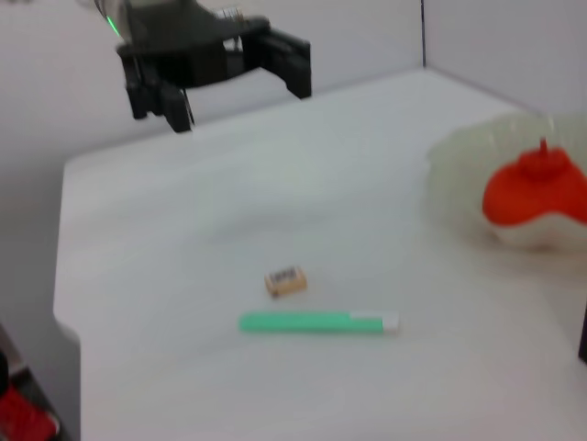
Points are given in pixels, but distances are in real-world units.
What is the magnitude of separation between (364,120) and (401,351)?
1.477 feet

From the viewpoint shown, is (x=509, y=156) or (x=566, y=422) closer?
(x=566, y=422)

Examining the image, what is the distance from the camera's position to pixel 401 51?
3.004 ft

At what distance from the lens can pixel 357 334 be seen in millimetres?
418

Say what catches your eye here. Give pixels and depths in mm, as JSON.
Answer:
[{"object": "orange", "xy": [537, 188], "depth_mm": 459}, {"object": "eraser", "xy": [285, 280], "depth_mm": 469}, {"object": "glue", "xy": [316, 322], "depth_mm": 427}]

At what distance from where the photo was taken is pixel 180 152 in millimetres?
780

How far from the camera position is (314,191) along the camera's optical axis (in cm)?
62.4

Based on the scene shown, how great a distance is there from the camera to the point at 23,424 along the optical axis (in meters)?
1.26

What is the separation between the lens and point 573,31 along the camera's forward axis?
0.61 metres

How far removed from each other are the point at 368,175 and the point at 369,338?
0.27 m

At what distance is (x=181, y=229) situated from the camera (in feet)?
1.95

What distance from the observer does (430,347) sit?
0.40 m

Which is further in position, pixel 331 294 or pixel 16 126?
pixel 16 126

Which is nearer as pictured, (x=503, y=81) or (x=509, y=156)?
(x=509, y=156)

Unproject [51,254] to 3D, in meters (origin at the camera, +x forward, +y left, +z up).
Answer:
(0.908, 0.402, -0.052)

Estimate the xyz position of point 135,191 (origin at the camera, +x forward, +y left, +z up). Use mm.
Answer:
(695, 205, 38)

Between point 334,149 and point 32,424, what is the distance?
1013 millimetres

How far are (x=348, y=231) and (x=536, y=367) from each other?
223 mm
